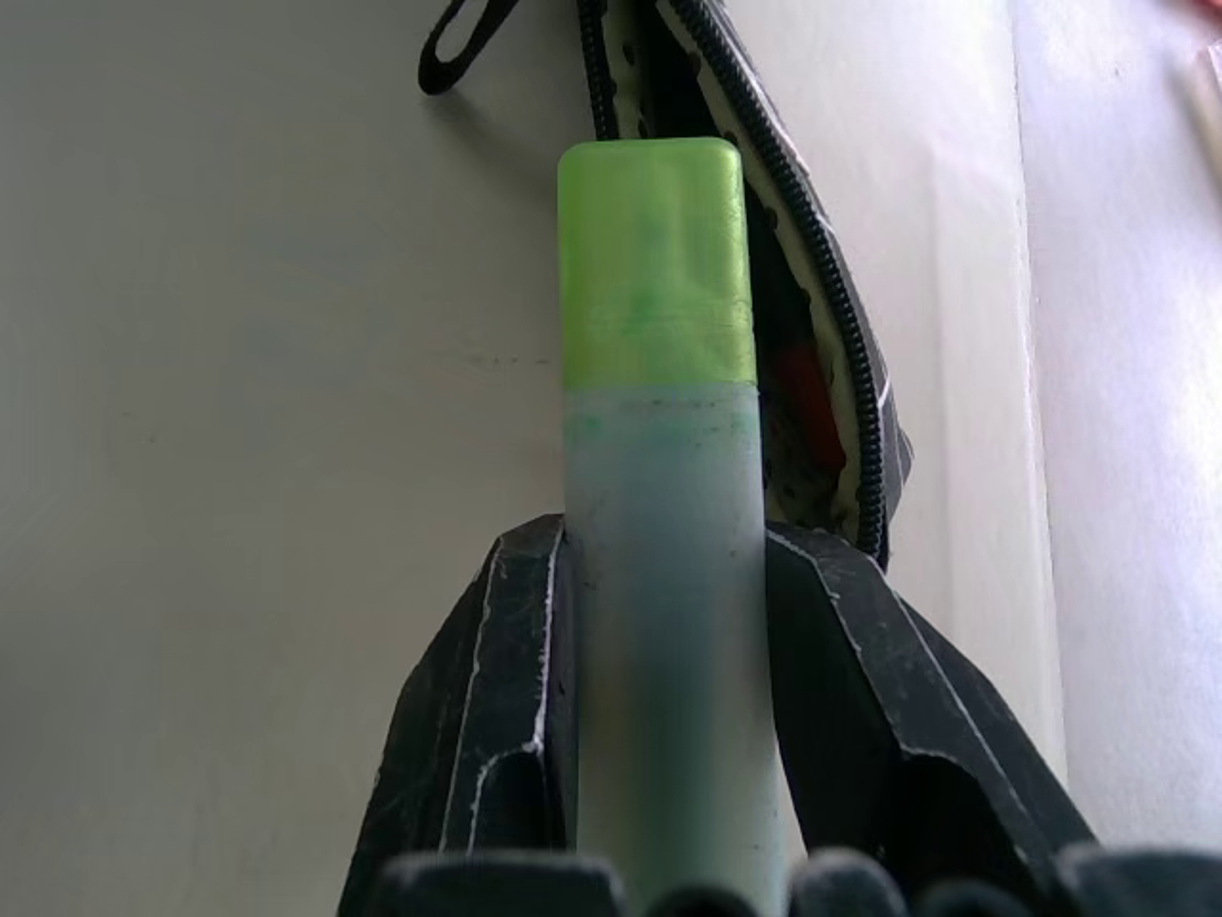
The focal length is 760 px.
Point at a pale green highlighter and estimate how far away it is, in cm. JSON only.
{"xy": [663, 482], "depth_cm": 8.6}
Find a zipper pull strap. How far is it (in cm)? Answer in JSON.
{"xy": [440, 75], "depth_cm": 17.9}
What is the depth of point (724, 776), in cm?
8.3
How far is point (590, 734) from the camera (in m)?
0.084
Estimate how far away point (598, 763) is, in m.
0.084
